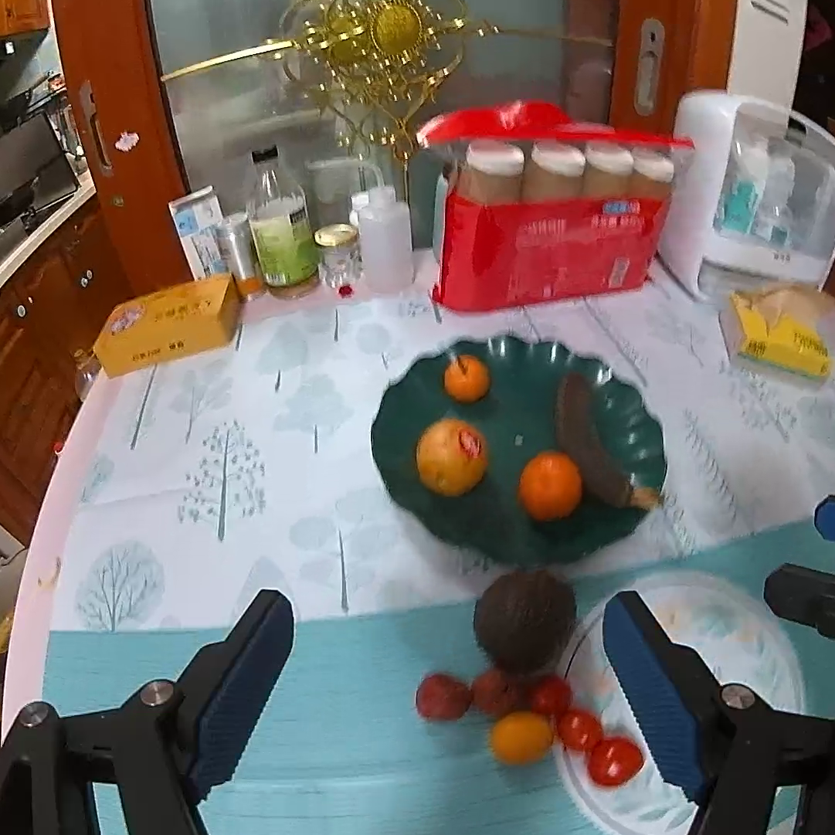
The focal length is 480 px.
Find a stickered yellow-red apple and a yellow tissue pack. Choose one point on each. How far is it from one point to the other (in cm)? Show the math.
Stickered yellow-red apple: at (451, 456), depth ≈ 32.8 cm
Yellow tissue pack: at (782, 337), depth ≈ 42.0 cm
Difference in the image plane ≈ 40.3 cm
Depth difference = 42.0 − 32.8 = 9.2 cm
Total distance = √(difference in the image plane² + depth difference²) = √(40.3² + 9.2²) = 41.3 cm
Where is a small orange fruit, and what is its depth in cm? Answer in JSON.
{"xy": [523, 738], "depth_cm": 23.6}
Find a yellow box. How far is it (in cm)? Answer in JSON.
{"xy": [171, 325], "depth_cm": 45.9}
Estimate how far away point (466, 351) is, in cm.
43.6
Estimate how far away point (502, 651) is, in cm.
25.3
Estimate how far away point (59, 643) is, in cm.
28.2
